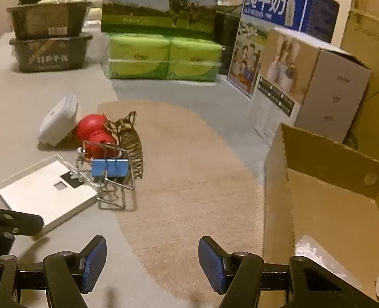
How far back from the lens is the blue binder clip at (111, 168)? Around 0.274 metres.
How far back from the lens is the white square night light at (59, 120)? Around 0.286 metres.
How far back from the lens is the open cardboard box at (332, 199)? Around 0.333 metres.
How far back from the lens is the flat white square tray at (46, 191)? Around 0.246 metres.
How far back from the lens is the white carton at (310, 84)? Around 0.331 metres.
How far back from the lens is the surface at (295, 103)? Around 0.358 metres.
